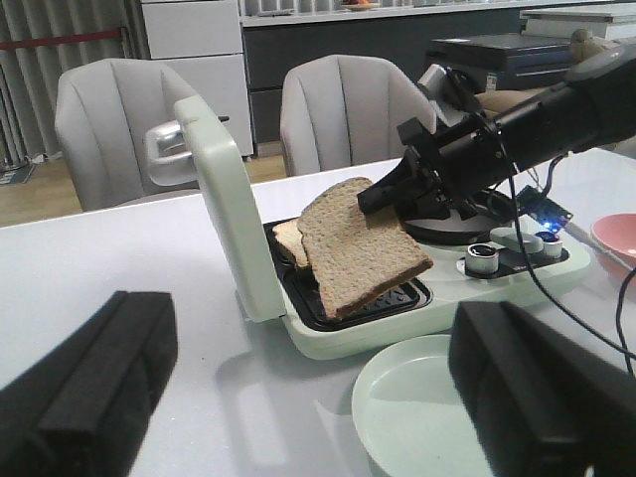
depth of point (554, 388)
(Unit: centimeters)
approximately 8.1 cm
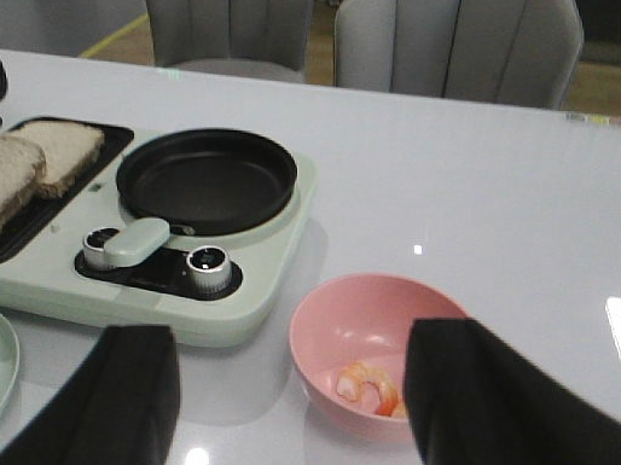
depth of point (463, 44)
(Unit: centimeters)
approximately 125.7 cm
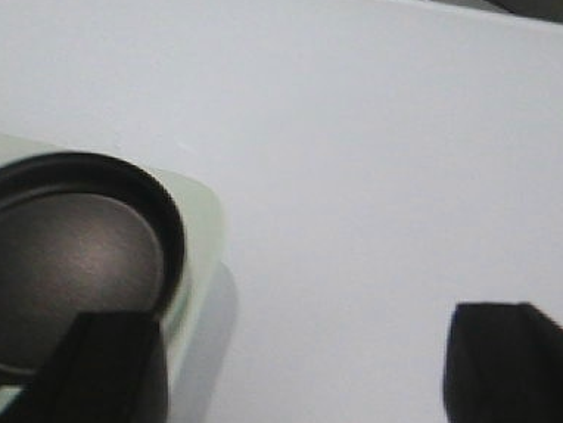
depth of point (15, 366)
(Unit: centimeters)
approximately 43.0 cm
